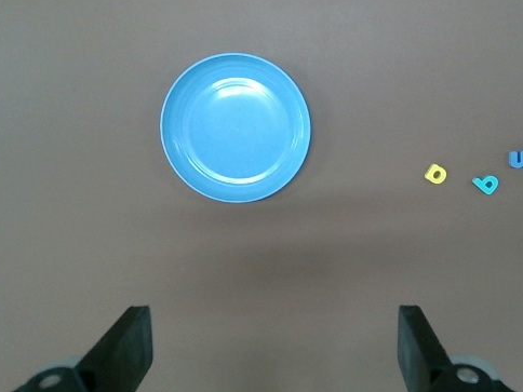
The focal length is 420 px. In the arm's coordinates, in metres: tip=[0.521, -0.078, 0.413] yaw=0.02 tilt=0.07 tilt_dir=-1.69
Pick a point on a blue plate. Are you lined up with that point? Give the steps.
Blue plate: pixel (236, 125)
Spot straight below the gripper: (297, 155)
Gap right in the image ≈ -0.083 m
Gap up in the image ≈ 0.041 m
Image right, in the arm's axes = (cos(yaw), sin(yaw)) = (cos(0.02), sin(0.02)) = (1.000, 0.020)
Image up, in the arm's axes = (-sin(yaw), cos(yaw)) = (-0.020, 1.000)
Move = gap right × image right + gap up × image up = -0.083 × (1.000, 0.020) + 0.041 × (-0.020, 1.000) = (-0.084, 0.039) m
Goal = tip + move = (0.521, -0.078) + (-0.084, 0.039) = (0.437, -0.039) m
Distance to move = √((-0.084)² + 0.039²) = 0.093 m
Lined up (within 0.02 m)? 0.093 ≥ 0.02, so no
